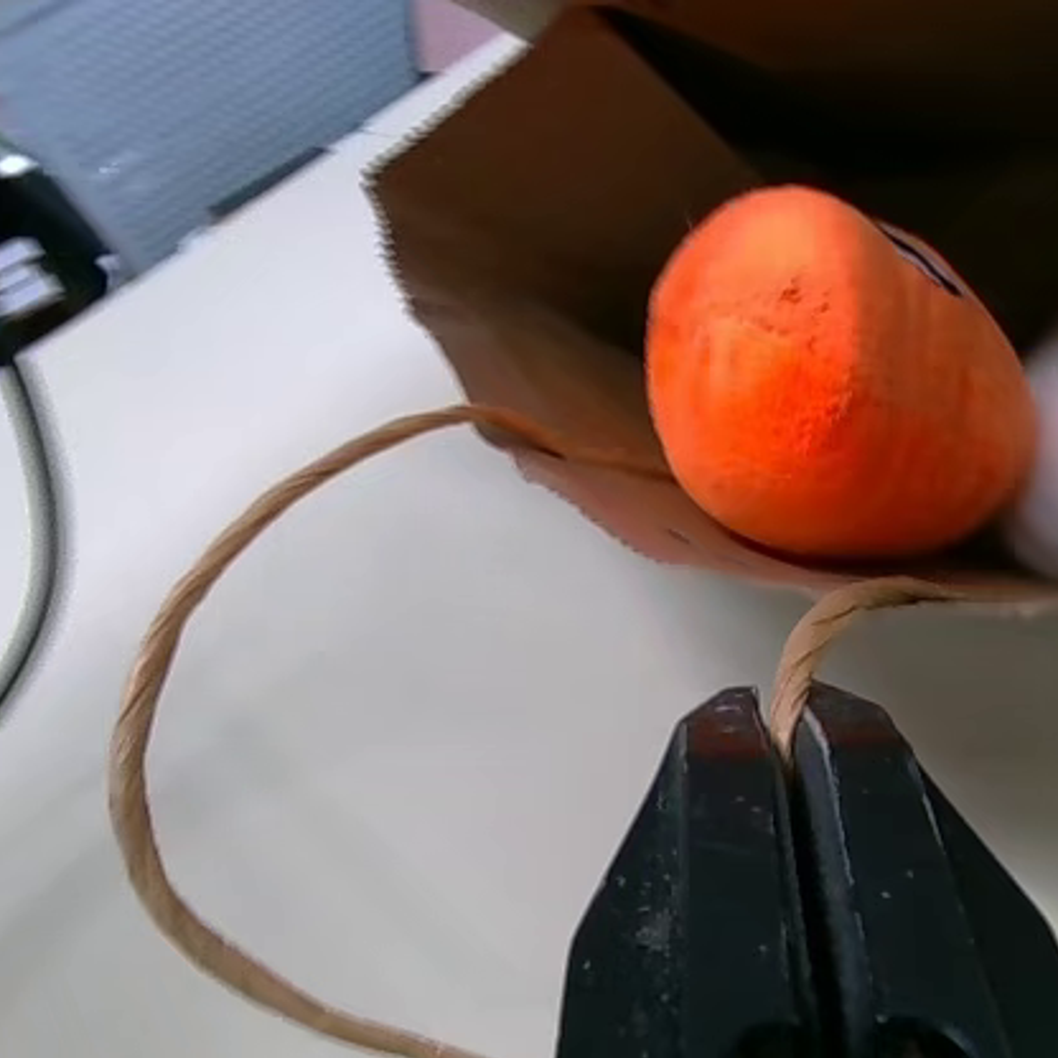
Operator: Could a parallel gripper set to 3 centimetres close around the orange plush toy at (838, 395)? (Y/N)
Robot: N
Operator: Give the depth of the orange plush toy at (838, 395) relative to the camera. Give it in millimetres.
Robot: 140
